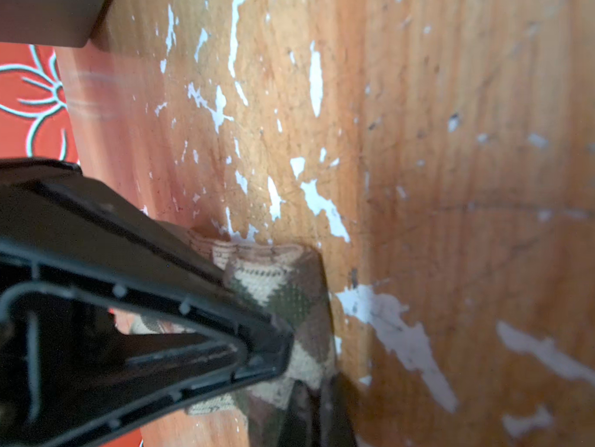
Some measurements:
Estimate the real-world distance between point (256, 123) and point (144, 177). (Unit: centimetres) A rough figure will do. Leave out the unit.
16
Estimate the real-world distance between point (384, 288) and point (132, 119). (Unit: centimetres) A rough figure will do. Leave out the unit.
22
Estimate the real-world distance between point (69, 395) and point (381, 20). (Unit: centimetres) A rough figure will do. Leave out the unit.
12
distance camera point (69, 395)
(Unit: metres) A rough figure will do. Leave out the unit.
0.08
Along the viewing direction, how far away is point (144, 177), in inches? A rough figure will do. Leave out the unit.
9
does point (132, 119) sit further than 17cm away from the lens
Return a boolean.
true
